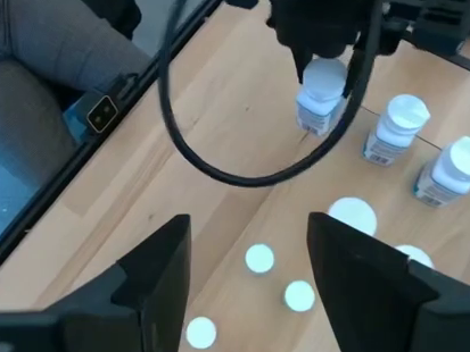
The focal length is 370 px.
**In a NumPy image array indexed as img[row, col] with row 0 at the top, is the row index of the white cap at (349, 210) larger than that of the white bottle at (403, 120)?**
yes

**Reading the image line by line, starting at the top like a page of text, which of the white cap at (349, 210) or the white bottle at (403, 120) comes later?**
the white cap

